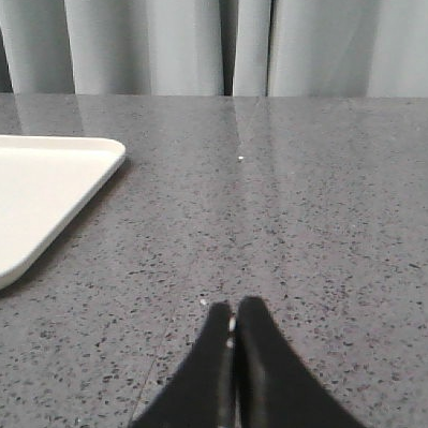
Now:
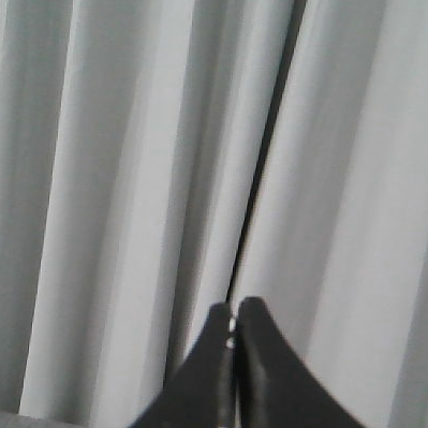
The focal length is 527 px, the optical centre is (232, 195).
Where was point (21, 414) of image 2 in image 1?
[78, 93]
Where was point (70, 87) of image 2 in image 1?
out of view
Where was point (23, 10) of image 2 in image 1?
out of view
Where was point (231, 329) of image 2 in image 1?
on the gripper
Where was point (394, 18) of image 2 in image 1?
out of view
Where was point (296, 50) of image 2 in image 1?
out of view
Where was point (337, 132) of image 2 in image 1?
out of view
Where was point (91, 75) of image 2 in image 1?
out of view
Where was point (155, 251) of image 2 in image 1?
out of view
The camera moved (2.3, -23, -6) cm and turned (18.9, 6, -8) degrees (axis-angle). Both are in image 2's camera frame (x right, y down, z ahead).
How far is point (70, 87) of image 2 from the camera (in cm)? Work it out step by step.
Same point in image 1: out of view, so can't triangulate
Depth by eye ≈ 64.9 cm
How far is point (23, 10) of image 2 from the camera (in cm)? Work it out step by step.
Same point in image 1: out of view, so can't triangulate
Depth by eye ≈ 66.7 cm
